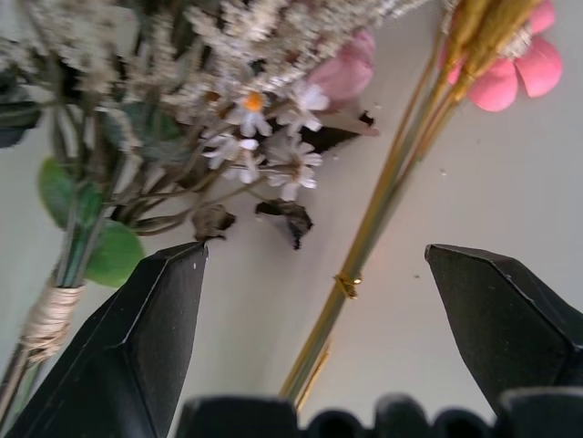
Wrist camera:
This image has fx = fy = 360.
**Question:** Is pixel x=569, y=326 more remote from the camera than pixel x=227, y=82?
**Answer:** No.

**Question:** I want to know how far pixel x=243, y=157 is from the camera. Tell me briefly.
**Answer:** Looks like 5.1in.

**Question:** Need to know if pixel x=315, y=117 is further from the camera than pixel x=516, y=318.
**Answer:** Yes.

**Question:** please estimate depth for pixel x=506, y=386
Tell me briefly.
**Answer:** Depth: 2.8in.

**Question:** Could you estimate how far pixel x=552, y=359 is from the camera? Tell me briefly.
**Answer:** Looks like 2.4in.

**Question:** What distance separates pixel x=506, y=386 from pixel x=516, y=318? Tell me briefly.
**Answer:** They're about 0.6in apart.

